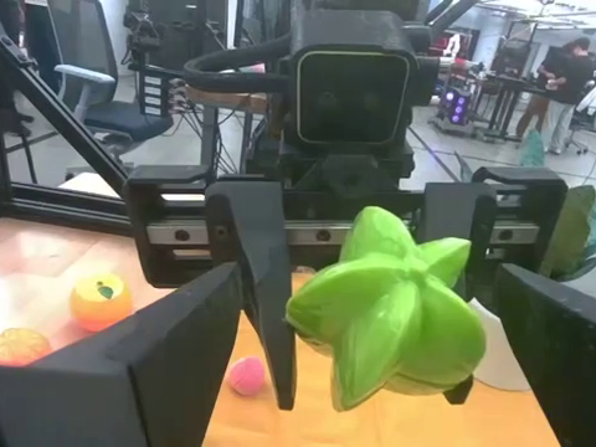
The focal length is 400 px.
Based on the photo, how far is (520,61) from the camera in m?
4.02

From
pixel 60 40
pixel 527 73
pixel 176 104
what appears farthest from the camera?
pixel 527 73

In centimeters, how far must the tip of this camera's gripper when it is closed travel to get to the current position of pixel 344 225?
7.1

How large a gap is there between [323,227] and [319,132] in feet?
0.13

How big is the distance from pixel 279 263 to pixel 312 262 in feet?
0.14

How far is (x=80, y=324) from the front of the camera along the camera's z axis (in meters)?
0.38

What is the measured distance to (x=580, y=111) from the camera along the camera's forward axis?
3.95m

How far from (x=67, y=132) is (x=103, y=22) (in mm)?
2237

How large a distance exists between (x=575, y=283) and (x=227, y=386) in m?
2.68

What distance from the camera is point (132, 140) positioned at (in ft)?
6.82

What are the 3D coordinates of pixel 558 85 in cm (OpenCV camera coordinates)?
(267.0, -142.0, 396.5)

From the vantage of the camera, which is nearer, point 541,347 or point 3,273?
point 541,347

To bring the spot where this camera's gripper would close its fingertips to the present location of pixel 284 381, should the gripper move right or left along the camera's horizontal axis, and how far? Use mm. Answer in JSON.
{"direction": "left", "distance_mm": 21}

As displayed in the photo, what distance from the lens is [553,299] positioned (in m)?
0.08

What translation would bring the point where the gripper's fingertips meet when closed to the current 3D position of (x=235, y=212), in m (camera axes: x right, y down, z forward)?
(-0.040, -0.022, 0.043)

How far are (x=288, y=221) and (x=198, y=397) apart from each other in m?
0.10

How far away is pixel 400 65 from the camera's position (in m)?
0.15

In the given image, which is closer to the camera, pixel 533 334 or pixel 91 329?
pixel 533 334

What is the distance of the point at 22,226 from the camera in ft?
1.75

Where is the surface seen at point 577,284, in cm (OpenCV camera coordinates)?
(170.8, 37.5, 235.2)

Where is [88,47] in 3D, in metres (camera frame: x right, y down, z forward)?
(-1.120, -0.944, 2.227)

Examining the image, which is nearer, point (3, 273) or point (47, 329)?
point (47, 329)

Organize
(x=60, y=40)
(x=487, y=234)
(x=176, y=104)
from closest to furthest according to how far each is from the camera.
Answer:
(x=487, y=234) < (x=176, y=104) < (x=60, y=40)

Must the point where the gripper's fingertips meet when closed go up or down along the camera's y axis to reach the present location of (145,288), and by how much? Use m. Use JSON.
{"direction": "down", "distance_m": 0.054}

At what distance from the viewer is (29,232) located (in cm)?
52.4

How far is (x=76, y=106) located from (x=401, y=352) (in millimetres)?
2358

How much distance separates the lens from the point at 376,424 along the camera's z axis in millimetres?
335
